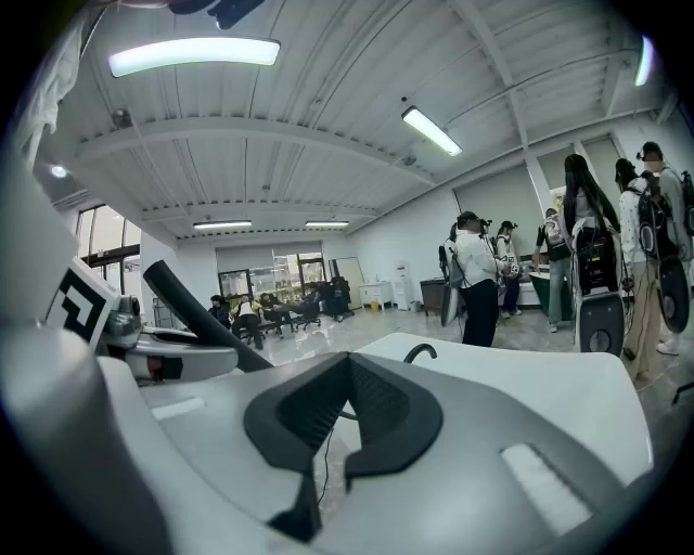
the surface at (345, 294) depth value - 4.4 m
the surface at (203, 274) range from camera - 3.6 m
viewer distance to the surface at (273, 231) - 4.5 m
closest between the surface at (387, 137) and the surface at (220, 236) - The surface at (387, 137)
the surface at (269, 247) depth (from camera) - 4.5 m
d(the surface at (345, 294), the surface at (220, 236)) - 3.9 m
3D distance between the surface at (203, 274) and the surface at (269, 247) - 2.0 m
